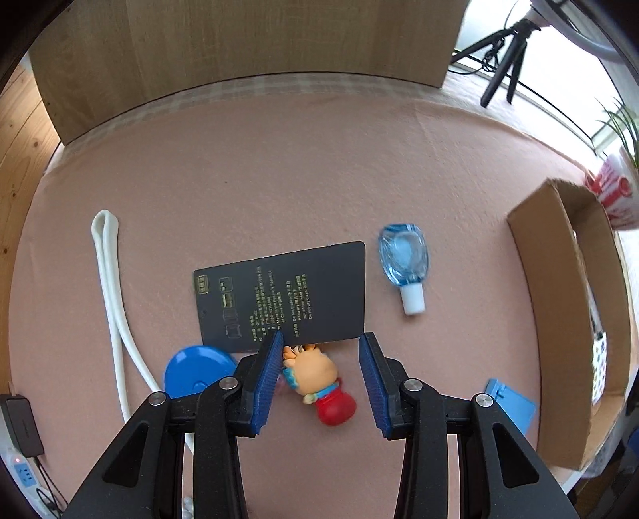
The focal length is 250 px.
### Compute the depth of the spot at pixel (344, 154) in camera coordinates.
About 18.6 cm.

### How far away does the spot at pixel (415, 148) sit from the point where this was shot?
About 19.8 cm.

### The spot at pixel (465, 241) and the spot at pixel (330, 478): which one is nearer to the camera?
The spot at pixel (330, 478).

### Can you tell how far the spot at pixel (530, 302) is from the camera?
About 16.6 cm.

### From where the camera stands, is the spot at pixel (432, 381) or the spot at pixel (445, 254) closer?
The spot at pixel (432, 381).

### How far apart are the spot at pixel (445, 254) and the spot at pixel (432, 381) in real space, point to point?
About 9.3 cm.

